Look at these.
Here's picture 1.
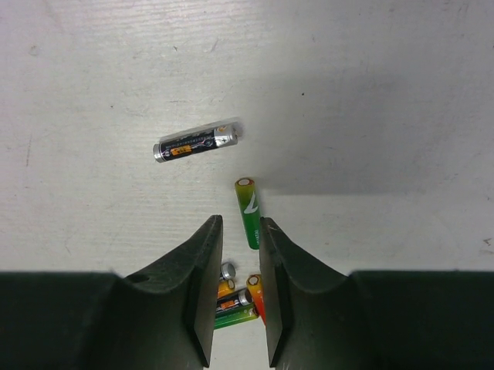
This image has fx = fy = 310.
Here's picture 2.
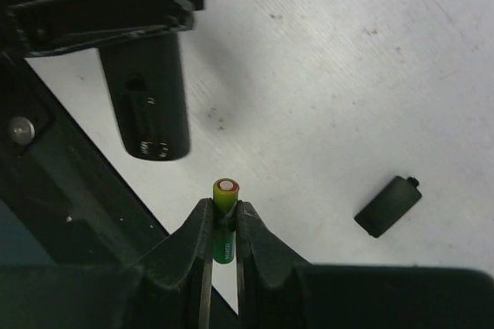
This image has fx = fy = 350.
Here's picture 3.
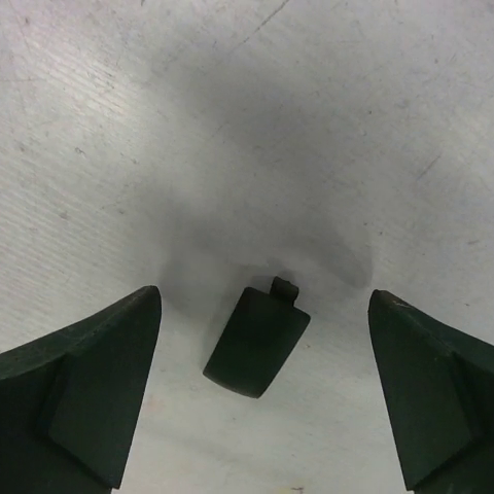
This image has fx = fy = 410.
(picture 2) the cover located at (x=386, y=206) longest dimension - 6.1 cm
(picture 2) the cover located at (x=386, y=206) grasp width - 2.6 cm
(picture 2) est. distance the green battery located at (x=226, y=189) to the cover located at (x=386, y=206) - 21.0 cm
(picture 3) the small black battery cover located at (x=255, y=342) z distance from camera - 15.5 cm
